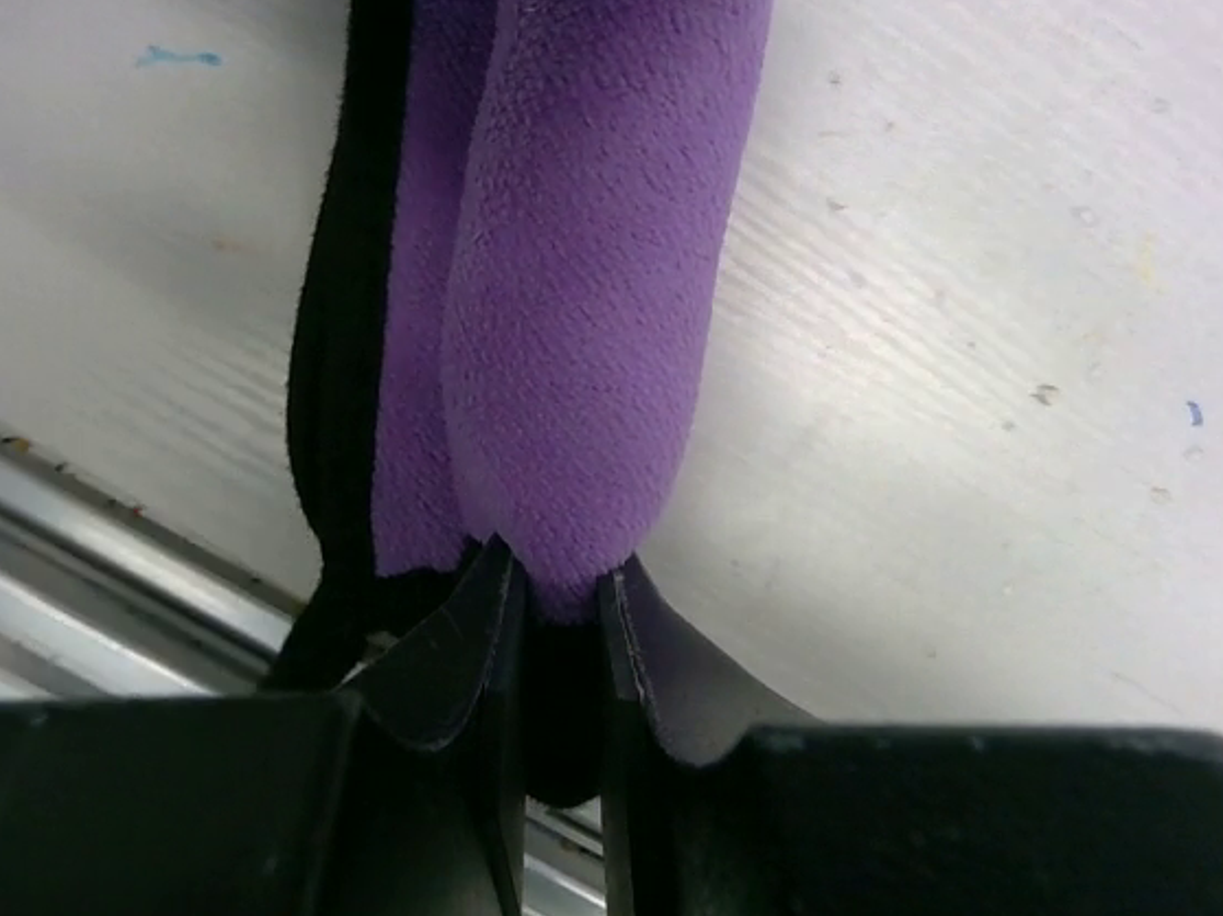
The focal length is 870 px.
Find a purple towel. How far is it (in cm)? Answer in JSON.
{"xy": [586, 77], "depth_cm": 12.6}
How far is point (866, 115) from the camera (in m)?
0.167
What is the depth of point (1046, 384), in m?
0.172
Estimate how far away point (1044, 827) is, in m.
0.031
